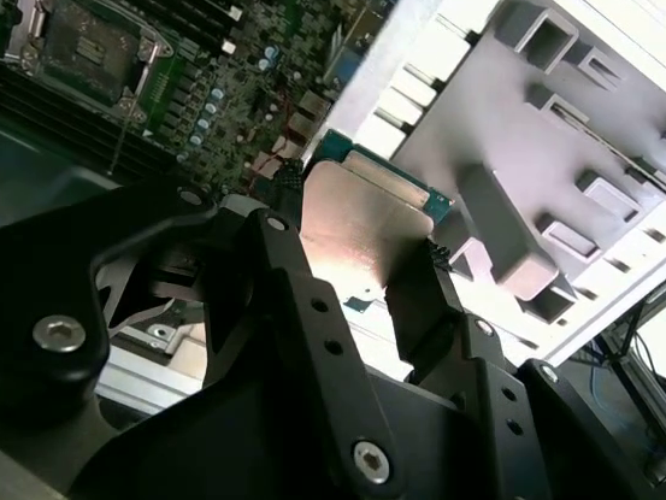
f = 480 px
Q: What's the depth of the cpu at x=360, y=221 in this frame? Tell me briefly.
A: The range from the camera to the cpu at x=360, y=221 is 0.149 metres.
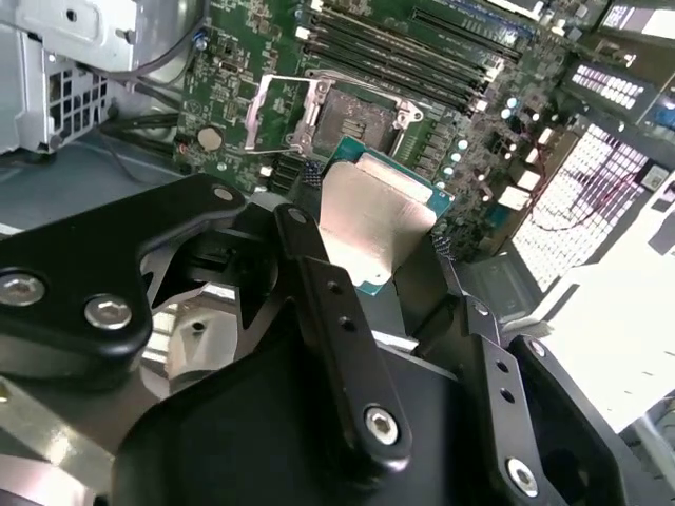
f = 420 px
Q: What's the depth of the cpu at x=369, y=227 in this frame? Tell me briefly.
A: The range from the camera to the cpu at x=369, y=227 is 0.148 metres.
